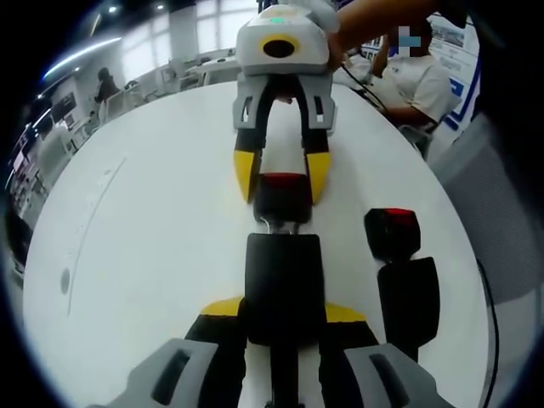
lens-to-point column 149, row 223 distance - 16 centimetres
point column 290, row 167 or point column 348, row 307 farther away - Point column 290, row 167
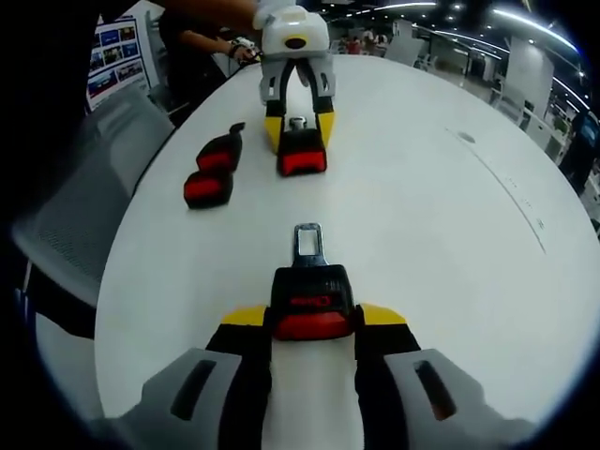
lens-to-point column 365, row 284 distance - 14 centimetres
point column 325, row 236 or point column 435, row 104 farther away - Point column 435, row 104
